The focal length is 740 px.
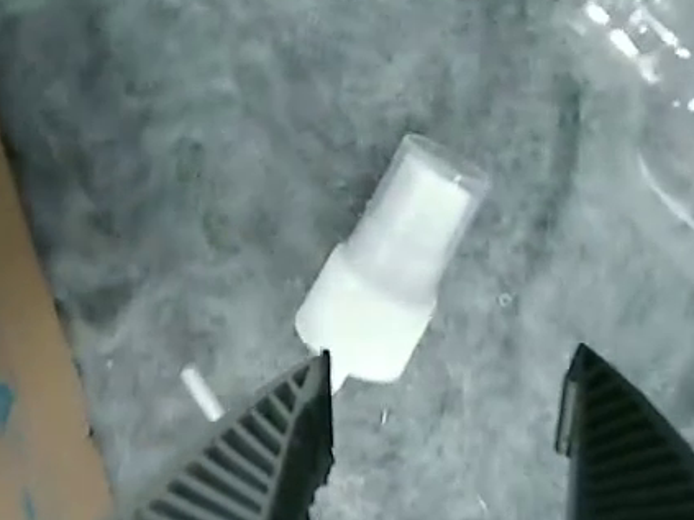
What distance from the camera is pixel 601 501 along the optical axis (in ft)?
0.302

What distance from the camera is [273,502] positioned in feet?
0.325

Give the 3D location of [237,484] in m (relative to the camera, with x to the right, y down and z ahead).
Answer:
(-0.015, 0.031, 0.101)

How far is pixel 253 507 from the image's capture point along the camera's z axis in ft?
0.319

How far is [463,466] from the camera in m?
0.175

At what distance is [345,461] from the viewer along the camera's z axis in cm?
17.7

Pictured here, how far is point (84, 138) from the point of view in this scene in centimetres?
15.6

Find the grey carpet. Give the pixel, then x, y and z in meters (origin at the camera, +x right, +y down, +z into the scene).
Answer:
[217,94], at (-0.025, -0.032, 0.149)

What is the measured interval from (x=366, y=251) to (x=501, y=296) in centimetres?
3.1

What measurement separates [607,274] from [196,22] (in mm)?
96

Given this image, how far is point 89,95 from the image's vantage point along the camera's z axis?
6.01 inches

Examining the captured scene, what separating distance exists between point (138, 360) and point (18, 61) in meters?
0.067

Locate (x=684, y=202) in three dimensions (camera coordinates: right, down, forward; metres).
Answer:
(0.068, -0.012, 0.146)

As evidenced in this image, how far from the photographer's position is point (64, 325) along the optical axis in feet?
0.569

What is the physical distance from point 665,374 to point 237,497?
0.106 metres
